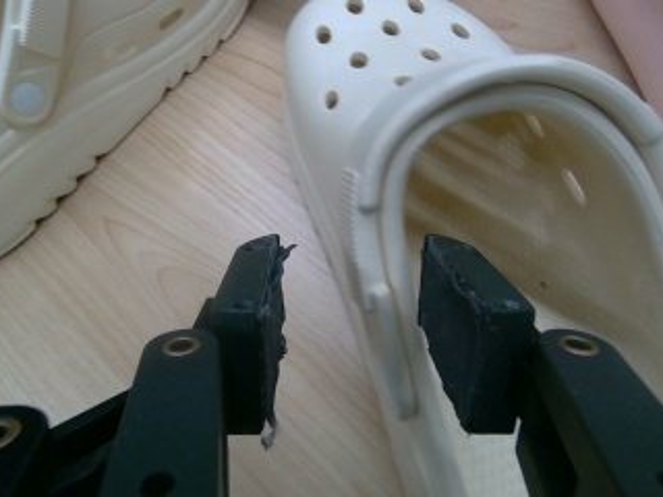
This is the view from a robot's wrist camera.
What's the z-distance of the point at [309, 106] from the camera?
6.6 inches from the camera.

At what distance from the camera does the point at [309, 226] appear?
Approximately 8.4 inches.

Is the point at [612, 145] in front of the point at [257, 121], as seen from the camera? (yes/no)
yes

